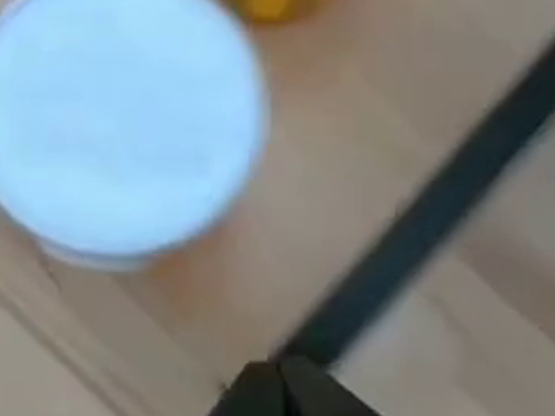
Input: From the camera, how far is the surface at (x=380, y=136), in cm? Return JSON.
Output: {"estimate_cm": 18.4}
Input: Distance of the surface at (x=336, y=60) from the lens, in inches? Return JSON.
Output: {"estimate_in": 7.3}
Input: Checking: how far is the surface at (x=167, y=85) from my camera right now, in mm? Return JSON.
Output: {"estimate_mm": 112}
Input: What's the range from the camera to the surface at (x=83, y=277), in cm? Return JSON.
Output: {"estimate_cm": 31.6}
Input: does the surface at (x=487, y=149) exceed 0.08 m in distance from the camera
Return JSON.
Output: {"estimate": true}
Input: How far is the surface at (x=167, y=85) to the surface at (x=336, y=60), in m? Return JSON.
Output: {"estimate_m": 0.081}
